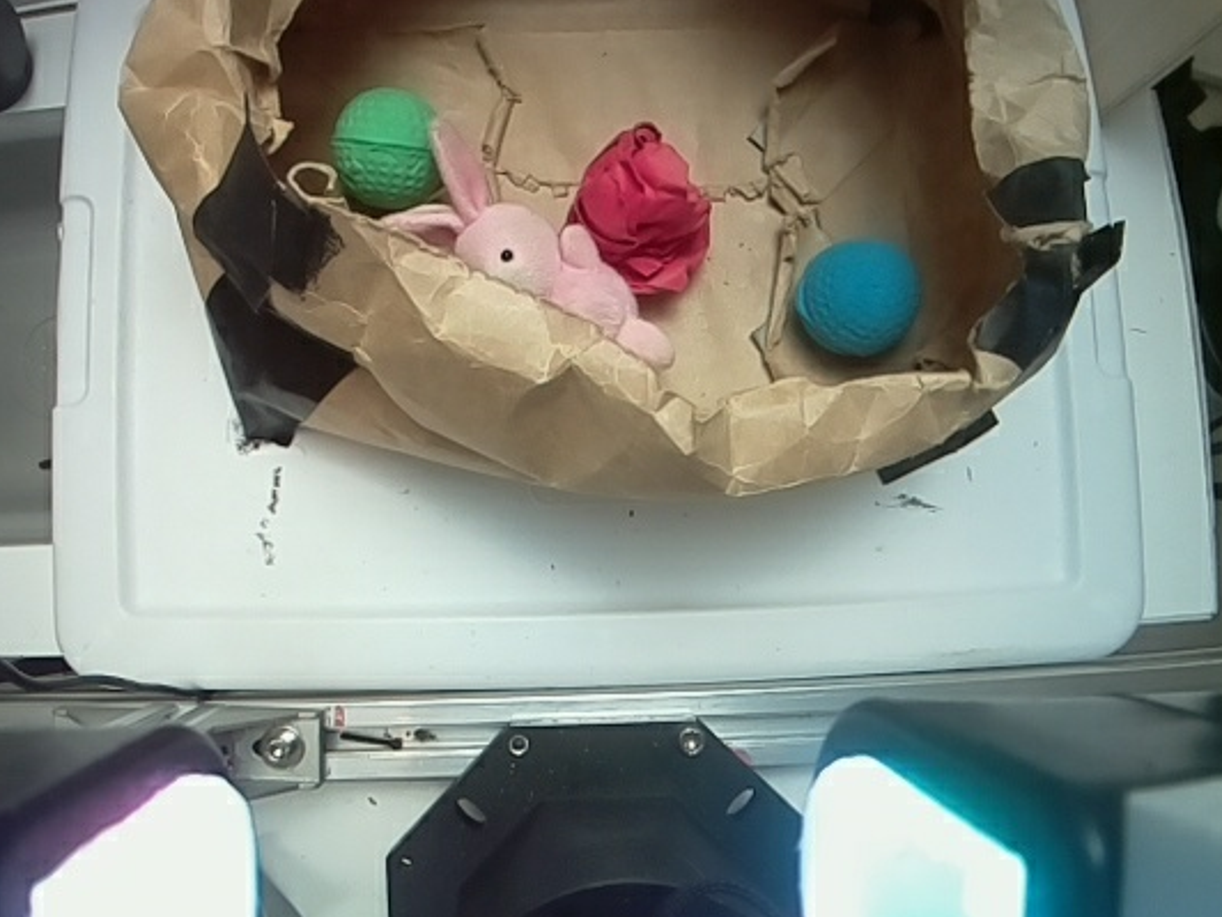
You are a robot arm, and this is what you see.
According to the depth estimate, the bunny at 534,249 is 0.25m from the camera.
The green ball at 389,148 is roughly 0.04m across.
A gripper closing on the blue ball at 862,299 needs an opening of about 0.04m.
